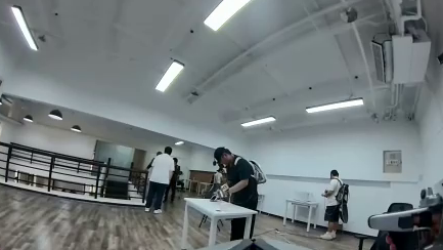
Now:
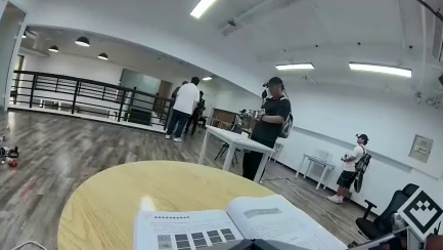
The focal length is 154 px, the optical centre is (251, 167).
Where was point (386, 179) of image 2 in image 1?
[369, 202]
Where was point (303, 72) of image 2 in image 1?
[267, 124]
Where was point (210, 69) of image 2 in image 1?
[180, 136]
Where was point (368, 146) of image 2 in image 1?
[342, 176]
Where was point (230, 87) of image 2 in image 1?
[203, 148]
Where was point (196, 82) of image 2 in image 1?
[170, 151]
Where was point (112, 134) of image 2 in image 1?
[90, 214]
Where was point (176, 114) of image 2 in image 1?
[153, 185]
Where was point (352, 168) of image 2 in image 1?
[334, 202]
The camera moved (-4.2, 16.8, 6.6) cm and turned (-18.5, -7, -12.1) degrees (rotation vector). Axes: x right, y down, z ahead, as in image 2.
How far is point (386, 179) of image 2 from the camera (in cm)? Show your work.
Same point in image 1: (369, 202)
Lens distortion: too large to triangulate
Estimated depth ~ 312.8 cm
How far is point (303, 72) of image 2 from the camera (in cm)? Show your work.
Same point in image 1: (267, 124)
Lens distortion: too large to triangulate
Estimated depth ~ 444.1 cm
